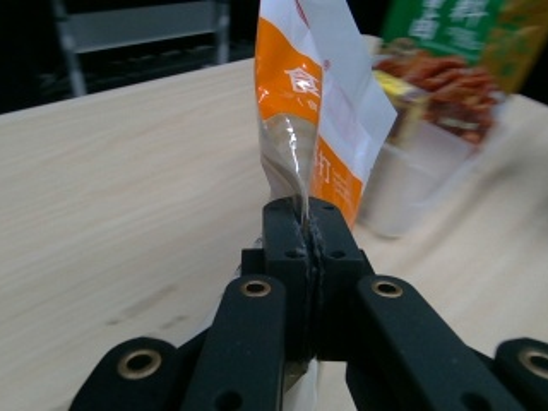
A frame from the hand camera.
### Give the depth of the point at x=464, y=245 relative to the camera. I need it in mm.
approximately 340 millimetres

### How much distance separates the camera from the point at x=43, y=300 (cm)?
approximately 25.1 centimetres

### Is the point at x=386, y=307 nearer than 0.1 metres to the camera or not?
yes

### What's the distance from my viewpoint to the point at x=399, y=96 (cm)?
approximately 26.3 centimetres

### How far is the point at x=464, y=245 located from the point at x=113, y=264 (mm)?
approximately 301 millimetres

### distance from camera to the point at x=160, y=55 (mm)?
approximately 2068 millimetres

